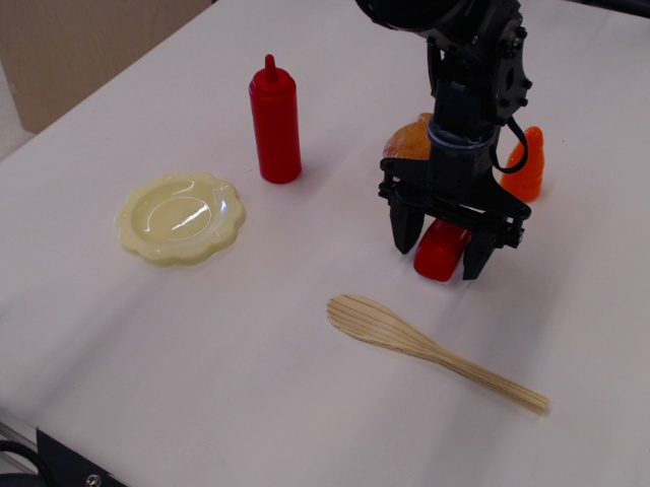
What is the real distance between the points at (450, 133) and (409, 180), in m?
0.05
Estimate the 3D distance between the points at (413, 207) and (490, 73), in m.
0.11
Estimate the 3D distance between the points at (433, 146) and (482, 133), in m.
0.03
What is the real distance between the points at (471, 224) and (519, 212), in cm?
3.4
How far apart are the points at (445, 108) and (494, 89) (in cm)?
3.3
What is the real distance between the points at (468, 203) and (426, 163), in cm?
4.5
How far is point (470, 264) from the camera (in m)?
0.41
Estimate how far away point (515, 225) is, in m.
0.39
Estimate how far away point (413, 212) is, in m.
0.43
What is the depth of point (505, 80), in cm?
32.3
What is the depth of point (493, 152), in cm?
39.8
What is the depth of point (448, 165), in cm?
37.3
